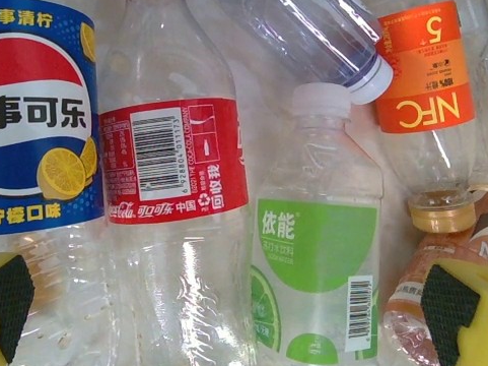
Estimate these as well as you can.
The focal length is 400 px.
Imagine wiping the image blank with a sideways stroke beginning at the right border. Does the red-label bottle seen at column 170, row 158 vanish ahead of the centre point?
no
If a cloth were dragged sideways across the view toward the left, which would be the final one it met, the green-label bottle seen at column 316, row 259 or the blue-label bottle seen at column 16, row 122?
the blue-label bottle
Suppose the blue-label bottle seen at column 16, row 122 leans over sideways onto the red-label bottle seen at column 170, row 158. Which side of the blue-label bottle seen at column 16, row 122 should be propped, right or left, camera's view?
right
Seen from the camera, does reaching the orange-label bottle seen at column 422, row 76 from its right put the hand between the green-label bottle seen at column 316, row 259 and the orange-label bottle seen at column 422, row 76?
no
